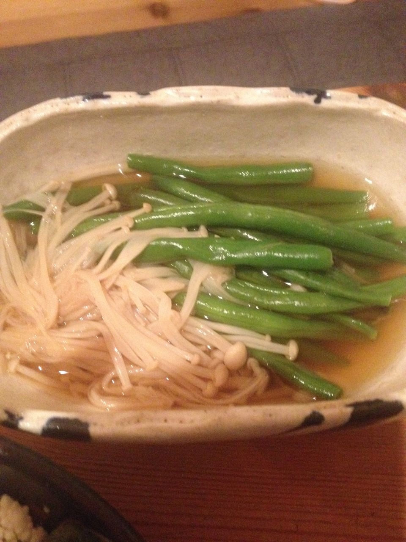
<question>Edge to edge, how wide is the green bean at column 237, row 252?</question>
<answer>7 mm</answer>
<question>how long the green bean at column 237, row 252 in real life
a. 117 mm b. 60 mm</question>
<answer>b</answer>
<question>what is distance of the green bean at column 237, row 252 to the camera
a. 418 mm b. 883 mm c. 1863 mm d. 198 mm</question>
<answer>d</answer>
